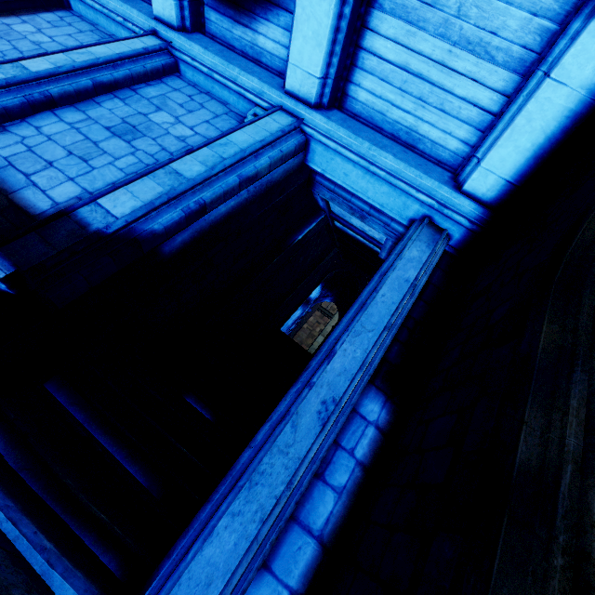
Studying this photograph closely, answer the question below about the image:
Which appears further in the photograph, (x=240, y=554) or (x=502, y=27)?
(x=502, y=27)

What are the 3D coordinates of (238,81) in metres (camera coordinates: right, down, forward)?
(-1.04, -3.82, 5.26)

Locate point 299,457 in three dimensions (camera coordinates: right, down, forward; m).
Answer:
(0.02, 1.40, 2.60)

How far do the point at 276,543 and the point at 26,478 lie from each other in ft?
7.03

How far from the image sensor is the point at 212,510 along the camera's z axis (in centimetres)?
235

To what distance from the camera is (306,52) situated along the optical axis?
14.6ft

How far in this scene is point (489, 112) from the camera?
4.05 m

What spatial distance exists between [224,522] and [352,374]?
1680mm

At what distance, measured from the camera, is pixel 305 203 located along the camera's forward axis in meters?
6.76

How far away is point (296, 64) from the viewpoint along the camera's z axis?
4633 mm

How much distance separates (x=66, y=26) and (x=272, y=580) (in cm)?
956

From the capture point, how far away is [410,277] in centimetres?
398

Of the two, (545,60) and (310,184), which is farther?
(310,184)

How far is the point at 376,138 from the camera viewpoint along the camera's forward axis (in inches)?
189

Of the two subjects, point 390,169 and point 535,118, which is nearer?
point 535,118

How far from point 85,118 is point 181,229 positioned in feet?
8.83

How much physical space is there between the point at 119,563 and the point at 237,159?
440 centimetres

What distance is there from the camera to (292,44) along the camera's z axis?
4477mm

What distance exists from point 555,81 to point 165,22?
6373 mm

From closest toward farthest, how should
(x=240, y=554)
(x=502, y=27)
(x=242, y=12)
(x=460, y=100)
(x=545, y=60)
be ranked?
(x=240, y=554)
(x=545, y=60)
(x=502, y=27)
(x=460, y=100)
(x=242, y=12)

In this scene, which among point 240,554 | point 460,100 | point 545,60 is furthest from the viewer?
point 460,100

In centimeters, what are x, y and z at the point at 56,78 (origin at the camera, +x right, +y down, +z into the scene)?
(-361, -327, 445)

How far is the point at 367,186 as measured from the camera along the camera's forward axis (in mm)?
4973
